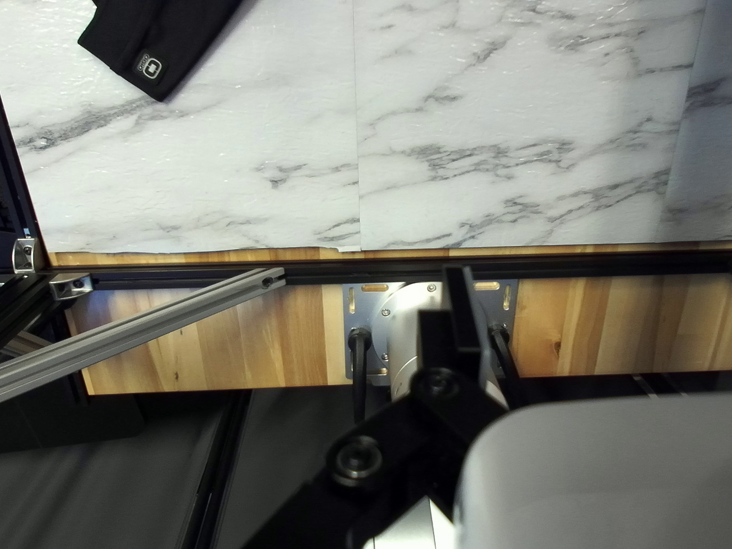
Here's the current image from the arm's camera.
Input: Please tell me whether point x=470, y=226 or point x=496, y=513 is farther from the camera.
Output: point x=470, y=226
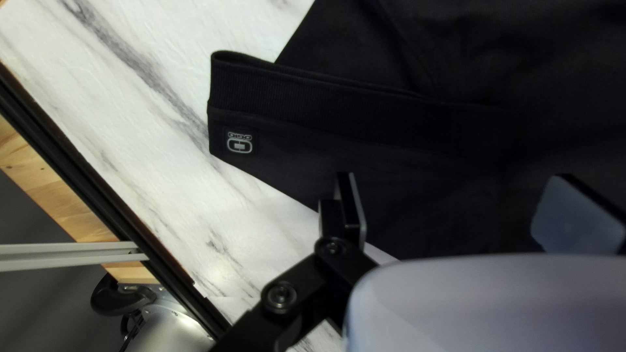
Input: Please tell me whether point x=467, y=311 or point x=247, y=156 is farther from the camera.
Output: point x=247, y=156
